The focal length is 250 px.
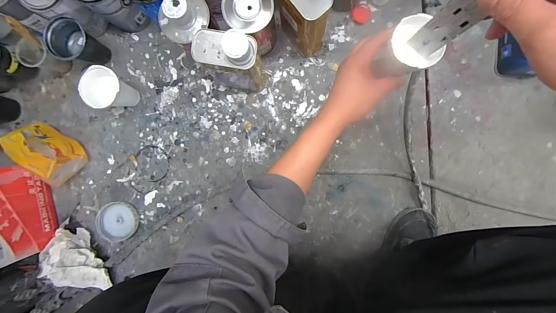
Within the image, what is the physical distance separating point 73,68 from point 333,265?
0.84 m

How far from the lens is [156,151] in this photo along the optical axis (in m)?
0.66

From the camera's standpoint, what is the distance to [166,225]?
2.148 feet

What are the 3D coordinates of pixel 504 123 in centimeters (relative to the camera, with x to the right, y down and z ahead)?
(54.6, -7.9, 59.0)

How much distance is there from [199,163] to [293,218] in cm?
38.7

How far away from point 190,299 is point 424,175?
589 mm

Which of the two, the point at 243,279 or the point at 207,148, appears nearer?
the point at 243,279

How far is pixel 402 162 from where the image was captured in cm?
60.5

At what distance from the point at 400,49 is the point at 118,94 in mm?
554

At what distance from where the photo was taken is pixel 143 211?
2.199ft

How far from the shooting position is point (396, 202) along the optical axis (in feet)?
2.00

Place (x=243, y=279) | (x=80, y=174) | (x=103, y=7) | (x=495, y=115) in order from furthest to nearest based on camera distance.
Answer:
(x=80, y=174) → (x=495, y=115) → (x=103, y=7) → (x=243, y=279)

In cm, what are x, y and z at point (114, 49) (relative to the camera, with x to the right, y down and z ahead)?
(-42.5, -27.7, 65.9)

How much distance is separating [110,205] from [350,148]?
2.076 ft

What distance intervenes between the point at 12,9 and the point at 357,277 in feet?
3.31

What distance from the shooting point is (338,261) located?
0.62m

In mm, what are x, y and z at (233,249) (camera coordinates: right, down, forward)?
(-50, 105, 284)

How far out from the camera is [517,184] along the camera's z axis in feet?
1.93

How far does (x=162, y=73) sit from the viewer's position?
2.114 feet

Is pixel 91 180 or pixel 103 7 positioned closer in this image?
pixel 103 7

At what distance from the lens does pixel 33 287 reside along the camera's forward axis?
26.44 inches

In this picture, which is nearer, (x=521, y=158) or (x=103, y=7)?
(x=103, y=7)

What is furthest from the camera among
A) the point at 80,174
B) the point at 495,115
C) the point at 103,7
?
the point at 80,174
